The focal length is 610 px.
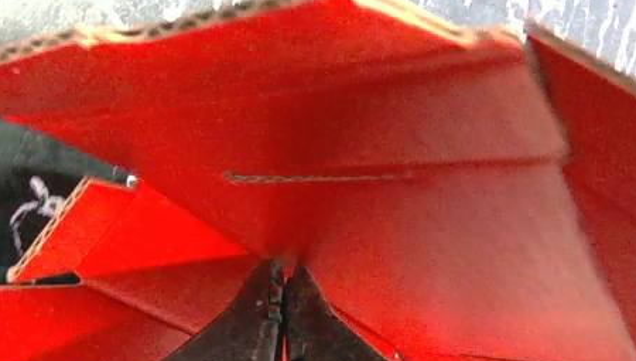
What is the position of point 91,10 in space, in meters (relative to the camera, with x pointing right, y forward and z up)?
(-0.040, 0.108, 0.030)

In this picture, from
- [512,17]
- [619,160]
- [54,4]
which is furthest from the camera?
[512,17]

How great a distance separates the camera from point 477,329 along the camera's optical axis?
131mm

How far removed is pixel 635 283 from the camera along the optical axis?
90 mm

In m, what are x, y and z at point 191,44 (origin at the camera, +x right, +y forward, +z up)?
(-0.013, 0.063, 0.014)

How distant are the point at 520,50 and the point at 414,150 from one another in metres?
0.024

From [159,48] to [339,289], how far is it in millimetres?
83

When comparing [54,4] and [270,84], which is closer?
[270,84]

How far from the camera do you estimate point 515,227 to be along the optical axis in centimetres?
8.8

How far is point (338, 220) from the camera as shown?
105 millimetres

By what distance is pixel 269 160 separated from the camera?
92 millimetres

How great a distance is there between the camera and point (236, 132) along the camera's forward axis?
0.085 metres

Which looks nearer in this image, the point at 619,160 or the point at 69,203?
the point at 619,160

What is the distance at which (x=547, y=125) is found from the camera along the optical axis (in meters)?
0.064

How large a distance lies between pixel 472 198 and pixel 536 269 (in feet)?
0.078

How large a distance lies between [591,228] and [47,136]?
90 mm

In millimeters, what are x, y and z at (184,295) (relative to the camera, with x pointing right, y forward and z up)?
(-27, 124, -24)

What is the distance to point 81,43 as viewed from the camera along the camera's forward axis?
6.5cm

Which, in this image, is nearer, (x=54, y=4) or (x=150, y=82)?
(x=150, y=82)

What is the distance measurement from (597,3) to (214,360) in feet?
0.794

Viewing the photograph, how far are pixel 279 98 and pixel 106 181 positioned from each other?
5.9 centimetres

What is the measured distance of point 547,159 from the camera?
7.0 cm

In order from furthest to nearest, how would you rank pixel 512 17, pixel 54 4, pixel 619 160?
pixel 512 17 → pixel 54 4 → pixel 619 160
